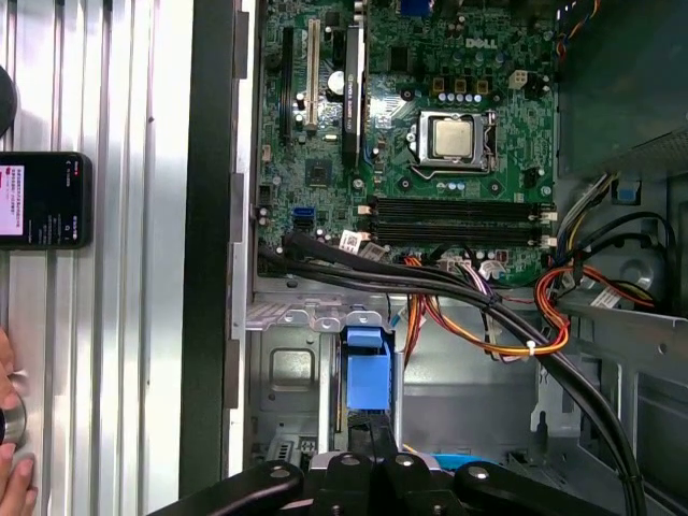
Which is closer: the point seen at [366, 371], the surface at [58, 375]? the point seen at [366, 371]
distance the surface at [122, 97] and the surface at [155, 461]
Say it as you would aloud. thirty-one centimetres
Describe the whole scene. An open desktop computer case is seen from above, with a green motherboard, a processor in its socket, memory slots and bundles of black and coloured cables. A black gripper reaches in from the bottom edge near a bright blue part. To the left, a phone and part of a person's hand are on a ridged silvery surface.
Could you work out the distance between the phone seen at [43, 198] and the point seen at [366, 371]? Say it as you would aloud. thirty-one centimetres
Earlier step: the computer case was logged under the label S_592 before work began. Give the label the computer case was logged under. The computer case was logged under the label S_592.
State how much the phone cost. The photo can't show its price.
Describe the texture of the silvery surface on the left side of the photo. It has long, straight parallel ridges and grooves.
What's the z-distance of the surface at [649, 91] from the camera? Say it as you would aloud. twenty-six centimetres
